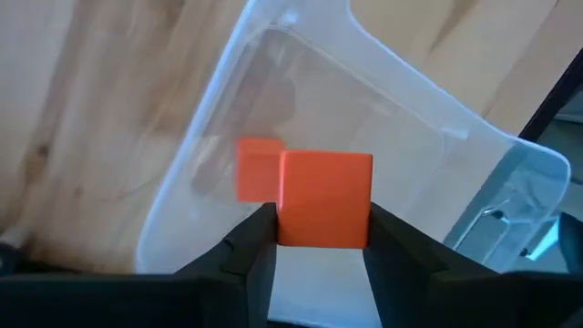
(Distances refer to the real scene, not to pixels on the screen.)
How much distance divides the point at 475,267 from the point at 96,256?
0.712 feet

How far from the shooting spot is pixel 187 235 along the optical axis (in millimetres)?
205

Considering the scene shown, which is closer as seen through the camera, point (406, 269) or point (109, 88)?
point (406, 269)

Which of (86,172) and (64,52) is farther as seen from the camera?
(86,172)

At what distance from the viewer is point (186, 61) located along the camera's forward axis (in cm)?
16.6

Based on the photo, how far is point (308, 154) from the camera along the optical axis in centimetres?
9.4

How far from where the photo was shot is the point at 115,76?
6.29 inches

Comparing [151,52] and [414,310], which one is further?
[151,52]

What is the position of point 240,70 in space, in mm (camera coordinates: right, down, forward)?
(-31, -57, 176)

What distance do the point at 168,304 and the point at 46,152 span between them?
0.180 metres

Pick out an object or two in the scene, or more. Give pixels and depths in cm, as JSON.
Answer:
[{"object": "red block", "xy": [324, 198], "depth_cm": 9.4}]

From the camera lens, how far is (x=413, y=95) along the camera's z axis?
0.212 metres

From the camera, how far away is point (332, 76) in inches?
7.54

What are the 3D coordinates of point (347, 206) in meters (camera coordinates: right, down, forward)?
(0.017, 0.013, 0.094)

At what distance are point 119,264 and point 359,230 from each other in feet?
0.596

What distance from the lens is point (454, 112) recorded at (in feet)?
0.742

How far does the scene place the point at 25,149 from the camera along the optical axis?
0.527ft

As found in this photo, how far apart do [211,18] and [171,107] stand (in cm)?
5.5
